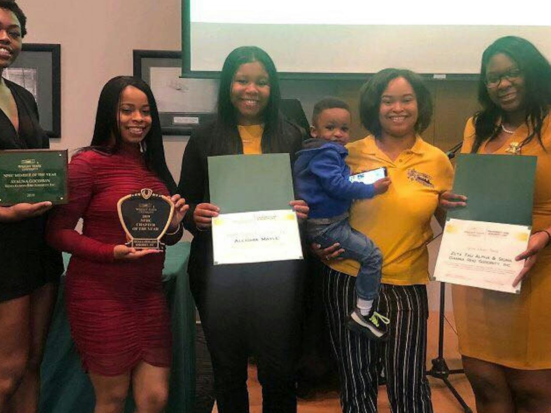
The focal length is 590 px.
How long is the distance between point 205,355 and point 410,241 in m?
1.99

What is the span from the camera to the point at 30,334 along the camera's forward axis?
193 centimetres

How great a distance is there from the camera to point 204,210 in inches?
70.8

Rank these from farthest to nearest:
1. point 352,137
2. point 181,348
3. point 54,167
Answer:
1. point 352,137
2. point 181,348
3. point 54,167

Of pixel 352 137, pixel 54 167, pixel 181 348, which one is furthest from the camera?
pixel 352 137

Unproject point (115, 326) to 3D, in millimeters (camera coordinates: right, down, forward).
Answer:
(-482, 363, 1830)

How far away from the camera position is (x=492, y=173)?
5.49 feet

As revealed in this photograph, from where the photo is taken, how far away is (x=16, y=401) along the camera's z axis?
2010 mm

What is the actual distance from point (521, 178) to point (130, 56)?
2652 mm

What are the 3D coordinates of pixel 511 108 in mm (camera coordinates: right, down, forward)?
(692, -289, 1699)

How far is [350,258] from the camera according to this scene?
1863 millimetres

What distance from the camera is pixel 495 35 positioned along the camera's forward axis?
10.2 ft

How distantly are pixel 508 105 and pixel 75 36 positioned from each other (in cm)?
276

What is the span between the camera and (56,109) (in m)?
3.63

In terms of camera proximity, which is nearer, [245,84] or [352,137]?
[245,84]

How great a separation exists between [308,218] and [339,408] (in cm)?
92

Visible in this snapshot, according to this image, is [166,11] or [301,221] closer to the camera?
[301,221]

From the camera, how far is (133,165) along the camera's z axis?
1.86m

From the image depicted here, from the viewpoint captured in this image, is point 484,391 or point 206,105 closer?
point 484,391

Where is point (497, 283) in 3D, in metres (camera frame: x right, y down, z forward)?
(0.62, 0.22, 1.65)

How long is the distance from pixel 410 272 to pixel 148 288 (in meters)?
0.83

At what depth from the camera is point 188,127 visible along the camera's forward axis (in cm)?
362

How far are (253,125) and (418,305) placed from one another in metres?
0.79
